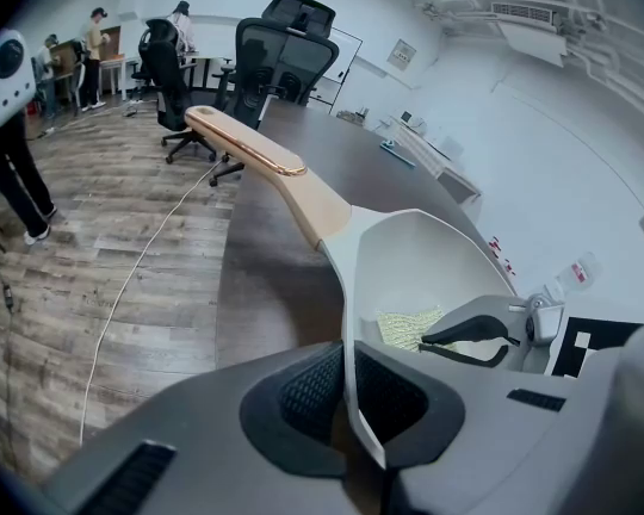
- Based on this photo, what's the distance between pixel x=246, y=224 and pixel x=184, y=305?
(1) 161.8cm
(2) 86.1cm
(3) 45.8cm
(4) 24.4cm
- 2
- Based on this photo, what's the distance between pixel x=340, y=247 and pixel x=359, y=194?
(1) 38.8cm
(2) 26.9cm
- 2
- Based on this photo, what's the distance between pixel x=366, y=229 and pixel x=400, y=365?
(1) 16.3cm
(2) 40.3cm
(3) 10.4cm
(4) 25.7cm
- 3
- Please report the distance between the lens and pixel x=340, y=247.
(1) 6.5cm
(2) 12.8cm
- 2
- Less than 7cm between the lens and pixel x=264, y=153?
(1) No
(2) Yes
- 1
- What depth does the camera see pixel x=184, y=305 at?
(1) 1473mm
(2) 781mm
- 2
